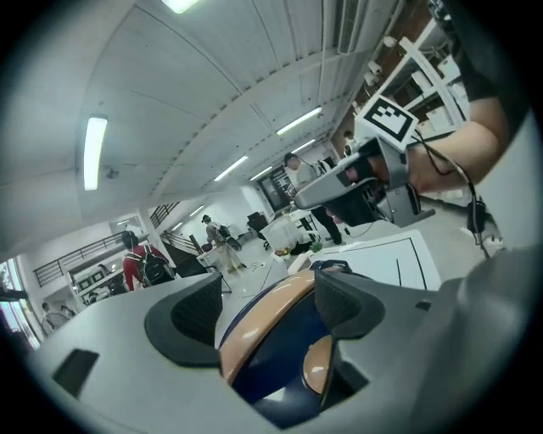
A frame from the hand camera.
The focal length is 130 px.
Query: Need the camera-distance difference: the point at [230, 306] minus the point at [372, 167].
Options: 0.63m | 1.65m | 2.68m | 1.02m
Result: 1.65m
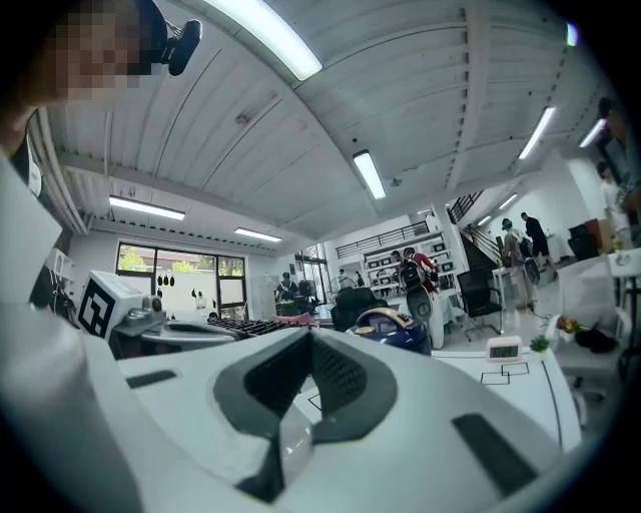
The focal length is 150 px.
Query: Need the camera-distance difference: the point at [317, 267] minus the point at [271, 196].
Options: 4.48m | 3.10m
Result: 3.10m
